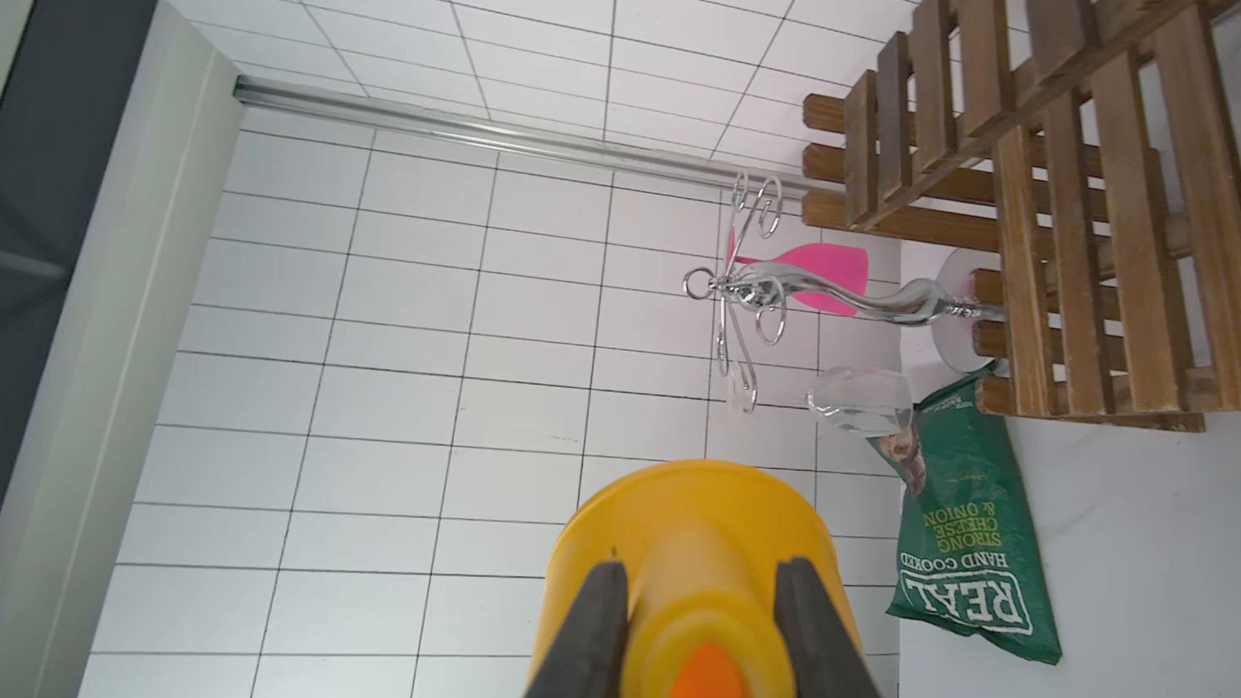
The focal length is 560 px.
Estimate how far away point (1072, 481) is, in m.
0.504
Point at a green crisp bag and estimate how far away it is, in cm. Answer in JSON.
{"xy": [969, 565], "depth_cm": 56.8}
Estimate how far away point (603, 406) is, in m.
0.772
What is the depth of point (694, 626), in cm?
7.0
